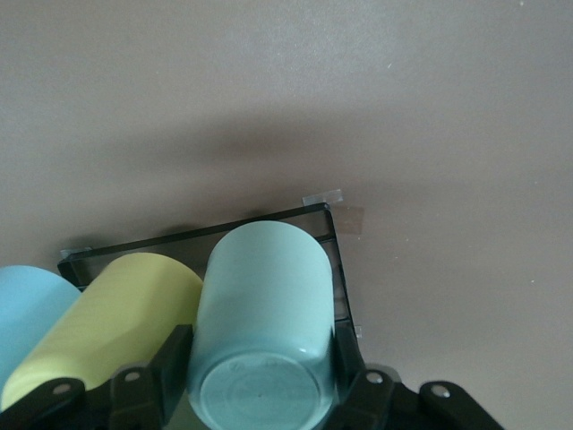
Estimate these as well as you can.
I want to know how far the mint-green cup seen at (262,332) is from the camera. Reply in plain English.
Looking through the camera, the mint-green cup seen at (262,332) is about 4.7 in away.
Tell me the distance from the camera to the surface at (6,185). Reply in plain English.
The estimated depth of the surface at (6,185) from the camera is 10.6 in.
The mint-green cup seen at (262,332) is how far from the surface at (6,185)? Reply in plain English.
The straight-line distance between the surface at (6,185) and the mint-green cup seen at (262,332) is 10.5 in.
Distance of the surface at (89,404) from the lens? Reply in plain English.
The distance from the camera to the surface at (89,404) comes out to 4.2 in.
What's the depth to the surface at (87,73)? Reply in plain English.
From the lens, the surface at (87,73) is about 9.4 in away.
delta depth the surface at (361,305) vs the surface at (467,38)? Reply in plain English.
Depth-wise, the surface at (361,305) exceeds the surface at (467,38) by 2.9 in.
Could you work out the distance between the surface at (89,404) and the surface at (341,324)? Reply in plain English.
Straight-line distance, the surface at (89,404) to the surface at (341,324): 9.0 in.
